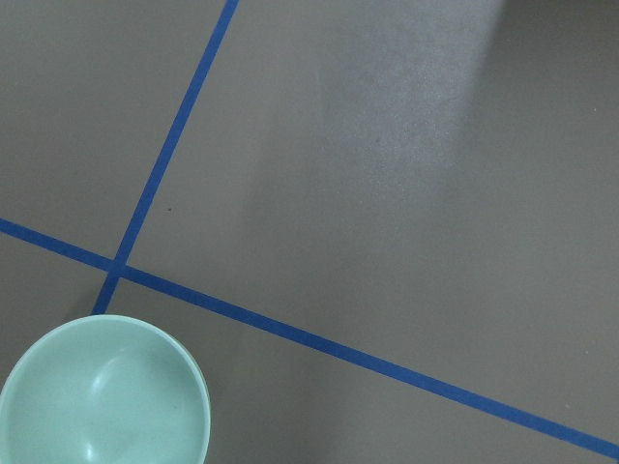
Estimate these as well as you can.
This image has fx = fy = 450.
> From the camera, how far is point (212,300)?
I'd say 13.4 in.
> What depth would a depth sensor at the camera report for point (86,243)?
About 13.7 in.
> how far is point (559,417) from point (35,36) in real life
~20.2 in
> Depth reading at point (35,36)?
Roughly 14.7 in from the viewpoint.
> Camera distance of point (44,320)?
Somewhere near 13.4 in.
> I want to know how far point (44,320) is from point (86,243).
roughly 2.6 in
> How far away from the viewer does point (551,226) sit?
13.5 in or so.
